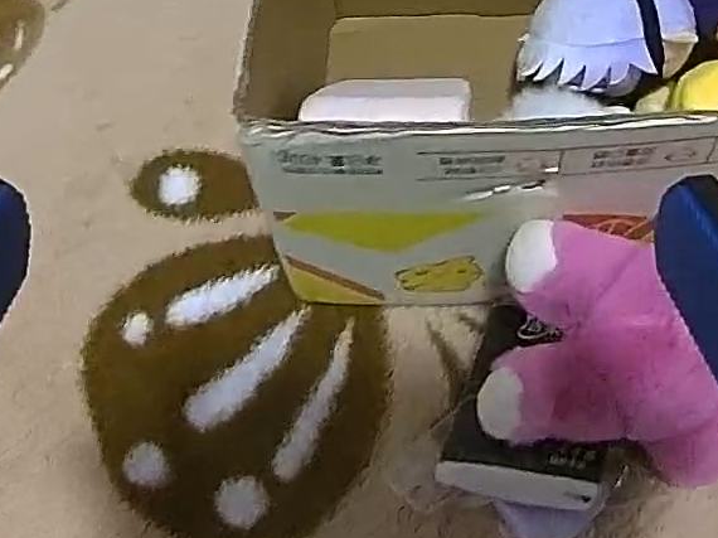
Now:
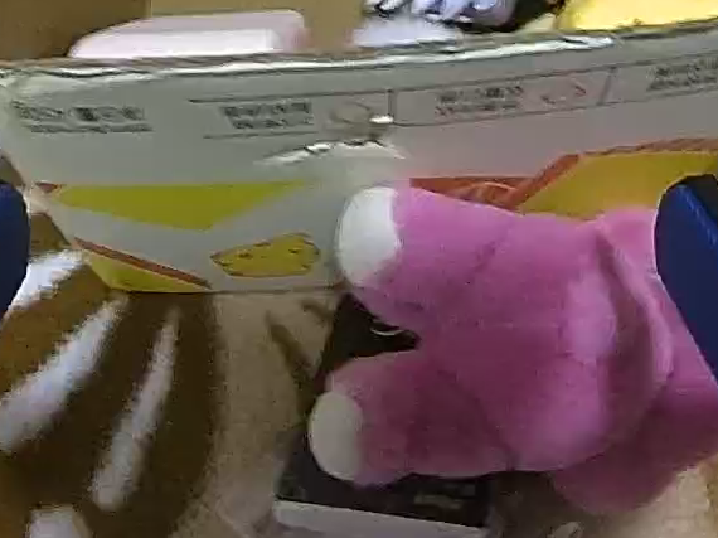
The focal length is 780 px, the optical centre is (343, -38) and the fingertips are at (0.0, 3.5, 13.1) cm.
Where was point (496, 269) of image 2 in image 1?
[624, 283]
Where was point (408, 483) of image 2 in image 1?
[545, 446]
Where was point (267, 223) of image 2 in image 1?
[446, 248]
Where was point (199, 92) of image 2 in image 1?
[426, 147]
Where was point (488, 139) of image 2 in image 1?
[623, 186]
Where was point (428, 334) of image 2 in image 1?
[572, 330]
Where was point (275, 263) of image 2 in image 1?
[444, 281]
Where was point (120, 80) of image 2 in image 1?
[369, 137]
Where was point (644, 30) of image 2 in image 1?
out of view
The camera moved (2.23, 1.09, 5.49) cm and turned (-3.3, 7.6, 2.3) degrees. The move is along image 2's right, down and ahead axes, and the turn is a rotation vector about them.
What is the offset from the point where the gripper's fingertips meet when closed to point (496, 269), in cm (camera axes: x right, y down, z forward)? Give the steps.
Match in image 1: (624, 283)
Lens distortion: too large to triangulate
Depth by eye ~ 13.6 cm
Right of the camera ~ 2.9 cm
Down from the camera ~ 5.7 cm
From the fingertips = (right, down, depth) - fingertips = (2.9, 5.7, 13.6) - (0.0, 3.5, 13.1) = (2.9, 2.2, 0.5) cm
If I closed now, would that point be between the fingertips? no
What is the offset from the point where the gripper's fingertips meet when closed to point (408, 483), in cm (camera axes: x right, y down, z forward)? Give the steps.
Match in image 1: (545, 446)
Lens distortion: too large to triangulate
Depth by eye ~ 13.7 cm
Right of the camera ~ 1.4 cm
Down from the camera ~ 11.0 cm
From the fingertips = (right, down, depth) - fingertips = (1.4, 11.0, 13.7) - (0.0, 3.5, 13.1) = (1.4, 7.5, 0.6) cm
If I closed now, would that point be between the fingertips? no
